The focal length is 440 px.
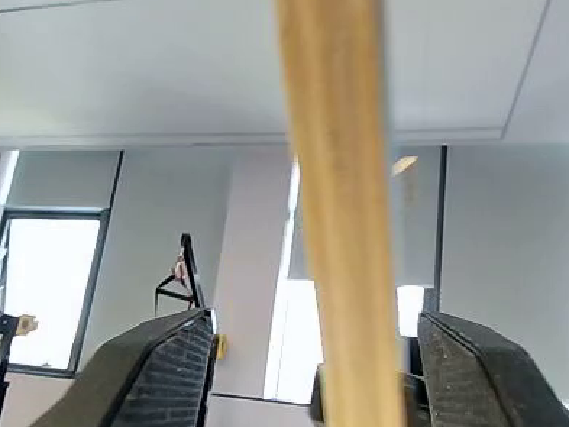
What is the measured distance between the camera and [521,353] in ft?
0.216

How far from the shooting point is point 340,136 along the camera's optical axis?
0.118m

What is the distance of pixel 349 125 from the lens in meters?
0.117

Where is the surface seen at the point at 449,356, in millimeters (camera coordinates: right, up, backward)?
(30, -26, -76)

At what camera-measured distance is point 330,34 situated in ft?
0.374

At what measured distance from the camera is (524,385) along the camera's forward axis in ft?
0.192

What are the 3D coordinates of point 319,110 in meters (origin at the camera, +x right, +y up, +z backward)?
(0.009, 0.026, -0.118)

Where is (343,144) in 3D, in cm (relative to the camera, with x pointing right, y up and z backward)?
(1.6, 1.8, -11.9)

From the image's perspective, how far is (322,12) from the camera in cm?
11.4

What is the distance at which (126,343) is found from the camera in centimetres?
7.4

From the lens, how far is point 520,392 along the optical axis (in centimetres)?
5.8

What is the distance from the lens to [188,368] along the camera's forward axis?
0.286ft
